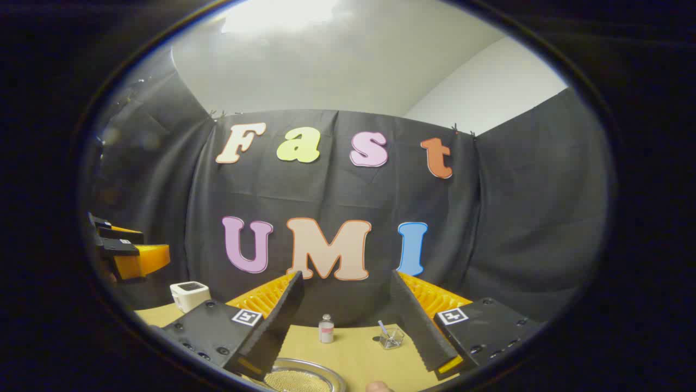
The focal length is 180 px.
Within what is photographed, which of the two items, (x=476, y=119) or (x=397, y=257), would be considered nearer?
(x=397, y=257)

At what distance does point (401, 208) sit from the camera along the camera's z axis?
0.796 meters

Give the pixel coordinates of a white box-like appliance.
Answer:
(189, 295)

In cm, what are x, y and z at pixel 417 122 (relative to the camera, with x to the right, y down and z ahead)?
(43.1, -55.4, 93.7)

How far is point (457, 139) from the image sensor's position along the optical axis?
3.096 feet

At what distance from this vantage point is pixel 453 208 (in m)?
0.816

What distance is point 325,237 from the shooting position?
29.26 inches

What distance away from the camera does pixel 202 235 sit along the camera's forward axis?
67.3cm

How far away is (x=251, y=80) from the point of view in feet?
5.089

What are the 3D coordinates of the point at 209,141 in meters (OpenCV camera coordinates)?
(-0.876, -0.423, 0.787)

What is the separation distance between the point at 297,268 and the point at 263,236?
8.80 inches

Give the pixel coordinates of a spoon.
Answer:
[390,338]

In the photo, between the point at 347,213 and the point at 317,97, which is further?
the point at 317,97

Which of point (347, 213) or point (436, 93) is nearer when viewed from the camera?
point (347, 213)

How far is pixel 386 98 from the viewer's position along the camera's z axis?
2117mm

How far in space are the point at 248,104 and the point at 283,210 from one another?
2580 millimetres

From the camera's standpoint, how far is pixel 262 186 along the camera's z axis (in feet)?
2.498

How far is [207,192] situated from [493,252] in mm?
1537

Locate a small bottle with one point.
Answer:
(326,329)

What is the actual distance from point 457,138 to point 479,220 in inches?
24.52
